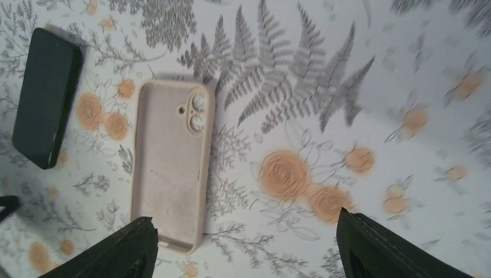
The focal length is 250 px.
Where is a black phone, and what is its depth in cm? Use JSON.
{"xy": [53, 65], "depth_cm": 26.1}
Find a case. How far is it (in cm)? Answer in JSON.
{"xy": [172, 145], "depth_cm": 22.9}
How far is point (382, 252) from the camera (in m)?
0.07
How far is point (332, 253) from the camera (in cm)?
18.9
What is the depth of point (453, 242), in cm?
16.2
